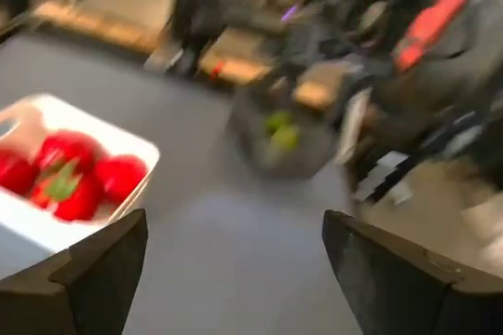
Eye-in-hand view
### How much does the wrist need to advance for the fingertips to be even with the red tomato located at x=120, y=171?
0.241 metres

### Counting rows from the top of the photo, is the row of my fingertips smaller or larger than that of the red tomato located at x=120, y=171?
larger

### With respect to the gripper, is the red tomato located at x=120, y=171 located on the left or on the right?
left

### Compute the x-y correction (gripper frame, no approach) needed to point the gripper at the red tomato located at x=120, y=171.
left by 0.117 metres, then down by 0.069 metres

